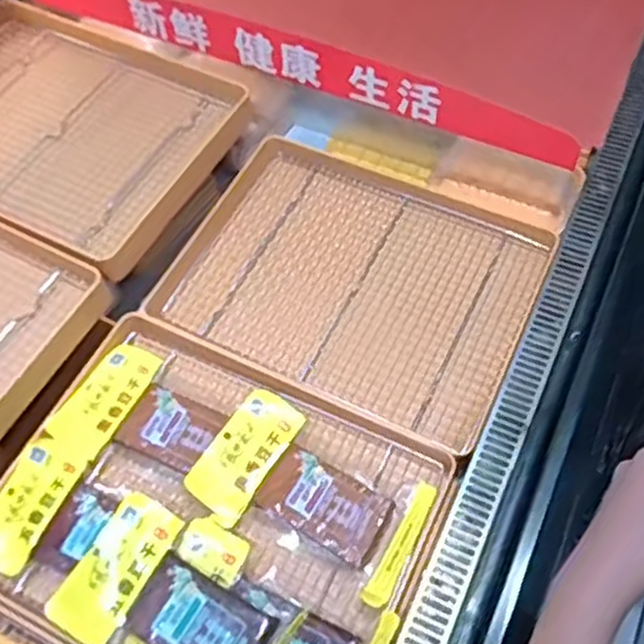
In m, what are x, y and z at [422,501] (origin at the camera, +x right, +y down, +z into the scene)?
(0.096, 0.171, 0.695)

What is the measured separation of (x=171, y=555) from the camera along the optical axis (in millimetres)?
683

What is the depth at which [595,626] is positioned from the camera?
374 mm

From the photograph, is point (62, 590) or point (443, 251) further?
point (443, 251)

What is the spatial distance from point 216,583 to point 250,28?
601 mm

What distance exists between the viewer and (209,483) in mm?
717

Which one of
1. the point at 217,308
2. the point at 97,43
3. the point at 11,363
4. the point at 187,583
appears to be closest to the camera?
the point at 187,583

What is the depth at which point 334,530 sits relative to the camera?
69.2 cm

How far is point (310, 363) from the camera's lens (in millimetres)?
807

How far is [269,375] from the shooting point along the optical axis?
78.1cm

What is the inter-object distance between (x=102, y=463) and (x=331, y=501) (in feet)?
0.78

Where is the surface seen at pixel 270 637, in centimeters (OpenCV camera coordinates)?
(-4.3, 27.0, 64.1)

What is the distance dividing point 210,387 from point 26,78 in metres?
0.50

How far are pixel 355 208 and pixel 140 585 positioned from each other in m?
0.49

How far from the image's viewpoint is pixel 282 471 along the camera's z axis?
2.424 ft

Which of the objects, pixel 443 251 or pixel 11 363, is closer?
pixel 11 363

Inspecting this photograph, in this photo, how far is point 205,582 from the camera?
66.6 centimetres

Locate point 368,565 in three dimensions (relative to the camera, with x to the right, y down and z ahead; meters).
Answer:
(0.043, 0.223, 0.676)

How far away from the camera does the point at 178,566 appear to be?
0.67 meters

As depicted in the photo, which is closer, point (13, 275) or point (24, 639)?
point (24, 639)

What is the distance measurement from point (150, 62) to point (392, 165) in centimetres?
35.3

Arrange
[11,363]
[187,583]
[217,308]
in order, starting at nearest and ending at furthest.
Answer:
[187,583] < [11,363] < [217,308]

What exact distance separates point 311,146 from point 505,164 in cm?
25.4
